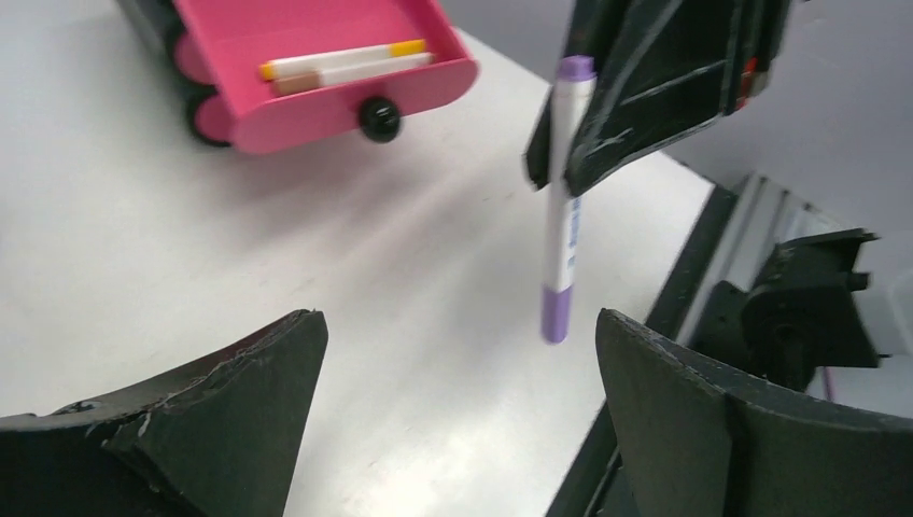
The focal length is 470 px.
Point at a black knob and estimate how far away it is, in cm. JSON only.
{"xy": [378, 113], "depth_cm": 29.6}
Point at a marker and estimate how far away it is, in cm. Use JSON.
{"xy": [286, 67], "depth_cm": 30.6}
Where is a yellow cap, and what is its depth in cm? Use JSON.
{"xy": [410, 47], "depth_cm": 35.0}
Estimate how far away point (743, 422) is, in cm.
7.0
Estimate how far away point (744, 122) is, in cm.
55.5
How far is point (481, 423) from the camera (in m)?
0.329
